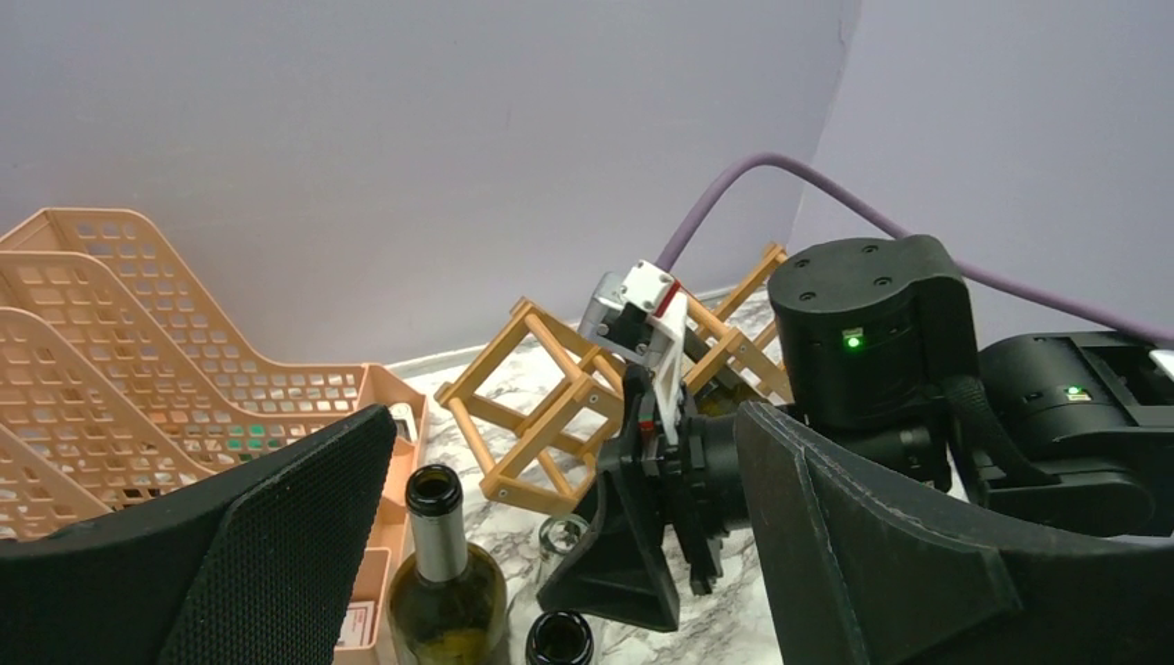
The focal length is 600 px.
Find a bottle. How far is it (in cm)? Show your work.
Position in the image: (446, 599)
Endpoints: (400, 567), (495, 563)
Size in pixels = sqrt((495 - 400)^2 + (567 - 563)^2) = 95 px
Real size: about 5.7 cm
Depth = focal length * real size / size in pixels = 600 * 5.7 / 95 = 36.0 cm
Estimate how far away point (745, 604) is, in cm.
57.6
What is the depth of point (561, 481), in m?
0.57
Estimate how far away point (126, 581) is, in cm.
6.2
